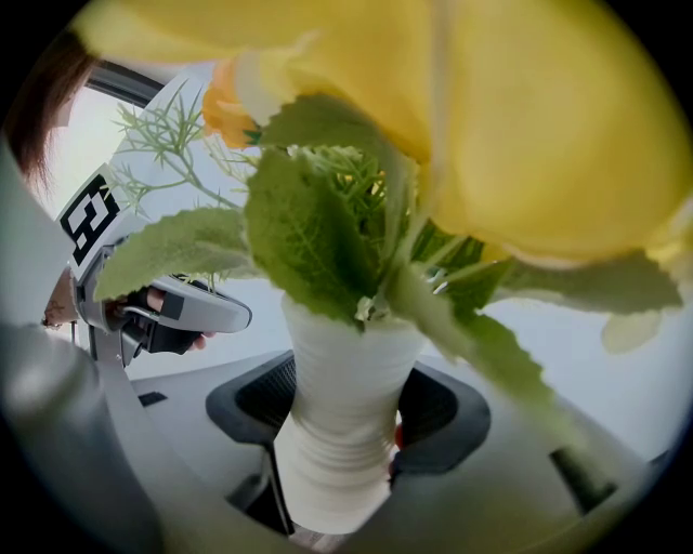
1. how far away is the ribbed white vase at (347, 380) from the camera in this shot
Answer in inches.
2.9
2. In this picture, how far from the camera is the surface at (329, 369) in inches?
2.9
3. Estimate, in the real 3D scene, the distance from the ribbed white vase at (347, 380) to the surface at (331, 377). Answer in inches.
0.3
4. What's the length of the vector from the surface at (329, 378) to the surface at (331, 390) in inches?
0.3
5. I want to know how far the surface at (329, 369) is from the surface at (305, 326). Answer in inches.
1.0
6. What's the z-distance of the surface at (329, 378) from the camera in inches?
2.9
